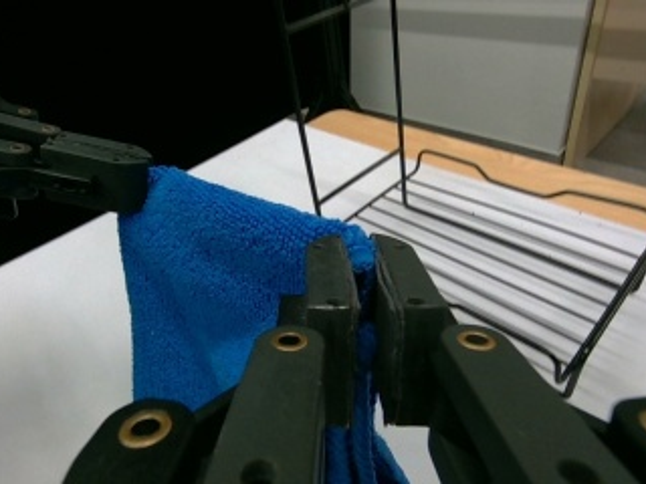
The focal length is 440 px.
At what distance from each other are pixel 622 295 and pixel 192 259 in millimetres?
242

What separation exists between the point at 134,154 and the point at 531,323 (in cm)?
26.8

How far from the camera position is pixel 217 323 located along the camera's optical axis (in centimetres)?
16.1

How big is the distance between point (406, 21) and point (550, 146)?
65.4 cm

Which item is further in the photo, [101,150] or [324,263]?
[101,150]

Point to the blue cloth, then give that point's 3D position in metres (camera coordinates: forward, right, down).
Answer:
(214, 273), at (0.160, -0.040, 0.011)

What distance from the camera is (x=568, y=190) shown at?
42.9cm

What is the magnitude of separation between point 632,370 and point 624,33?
4.120 feet

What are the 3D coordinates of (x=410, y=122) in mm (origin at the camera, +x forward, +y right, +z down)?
(1763, 351, -482)

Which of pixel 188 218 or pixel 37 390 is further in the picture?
pixel 37 390

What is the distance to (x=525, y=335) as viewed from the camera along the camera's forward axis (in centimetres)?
29.4

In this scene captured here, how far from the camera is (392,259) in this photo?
0.314 feet

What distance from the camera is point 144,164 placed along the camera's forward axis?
0.586 ft

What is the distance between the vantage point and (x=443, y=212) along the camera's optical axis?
16.18 inches

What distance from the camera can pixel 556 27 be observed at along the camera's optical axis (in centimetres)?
123.3

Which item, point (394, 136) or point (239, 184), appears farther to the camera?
point (394, 136)

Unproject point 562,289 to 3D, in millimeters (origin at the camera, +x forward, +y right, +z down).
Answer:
(320, 173, 34)

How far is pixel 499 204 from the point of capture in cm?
40.9
